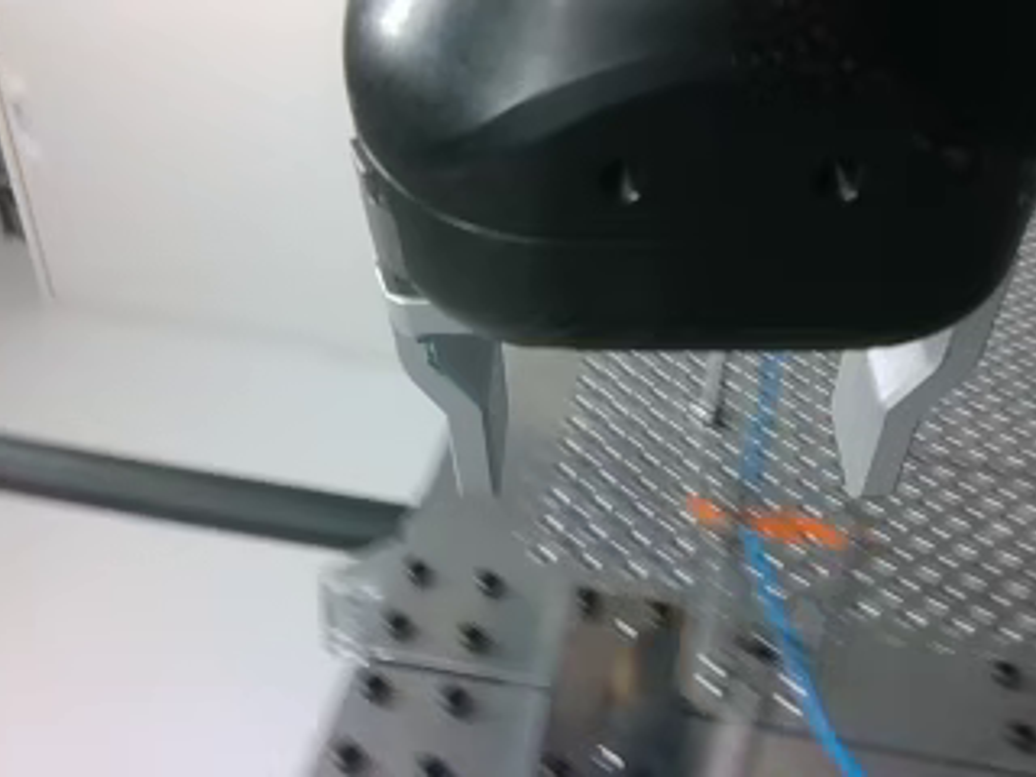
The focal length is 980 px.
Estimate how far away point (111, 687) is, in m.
1.17
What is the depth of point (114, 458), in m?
0.49
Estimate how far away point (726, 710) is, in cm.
37.2
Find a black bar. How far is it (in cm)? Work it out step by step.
Position in the image: (144, 487)
Opposite edges: (145, 517), (155, 463)
Span in the image = sqrt((155 - 145)^2 + (517 - 463)^2) = 55 px
Real span ≈ 2.7 cm
Distance = focal length * real span / span in the image = 980 * 2.7 / 55 = 48.1 cm
